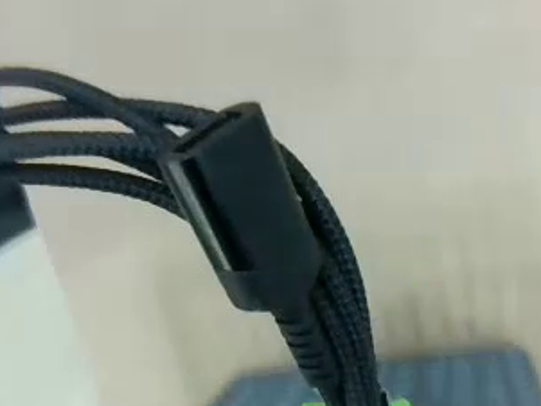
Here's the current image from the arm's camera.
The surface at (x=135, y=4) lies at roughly 36.4 cm from the camera.
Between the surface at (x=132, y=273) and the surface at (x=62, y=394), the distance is 145.4 cm.
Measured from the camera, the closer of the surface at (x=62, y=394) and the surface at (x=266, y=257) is the surface at (x=266, y=257).
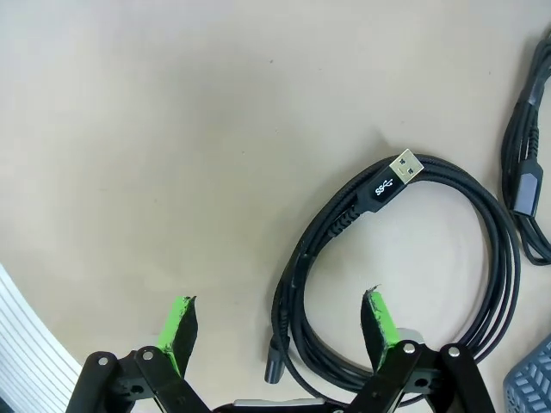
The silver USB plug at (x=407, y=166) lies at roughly 13.6 cm from the camera.
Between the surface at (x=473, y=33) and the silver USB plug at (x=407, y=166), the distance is 11.0 cm.
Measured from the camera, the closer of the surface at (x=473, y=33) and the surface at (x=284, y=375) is the surface at (x=473, y=33).
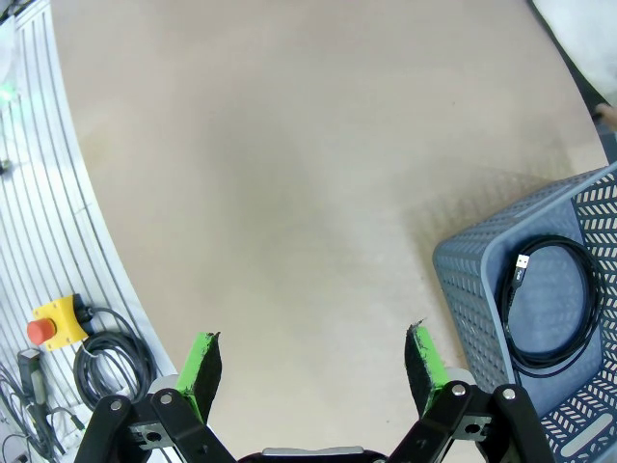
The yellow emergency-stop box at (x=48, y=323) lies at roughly 41.1 cm from the camera.
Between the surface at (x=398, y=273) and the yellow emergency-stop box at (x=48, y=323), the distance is 49.3 cm.
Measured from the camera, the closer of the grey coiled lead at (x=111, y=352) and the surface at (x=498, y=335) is the surface at (x=498, y=335).
